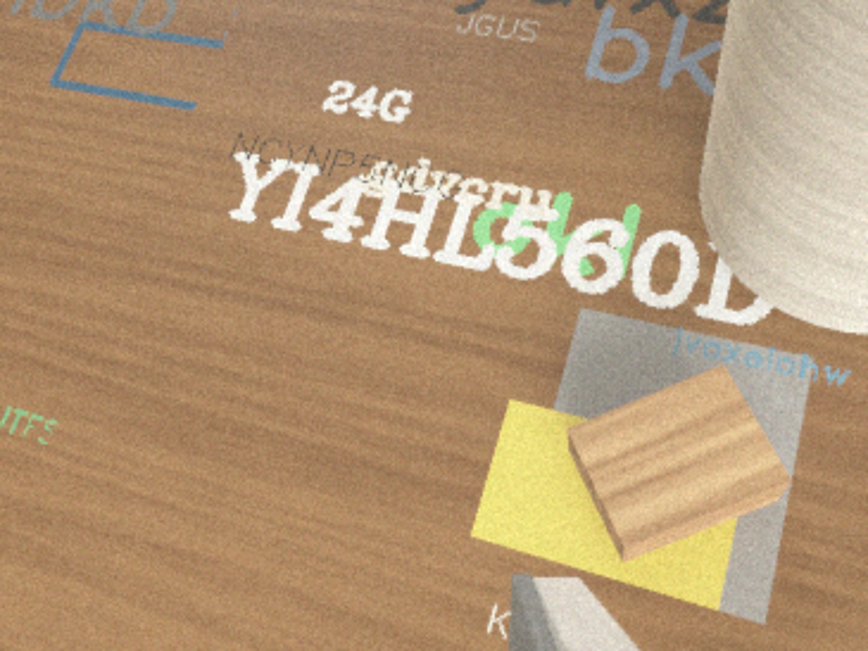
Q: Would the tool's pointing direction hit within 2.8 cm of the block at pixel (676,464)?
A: no
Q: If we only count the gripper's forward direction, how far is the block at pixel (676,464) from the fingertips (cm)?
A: 5.1 cm
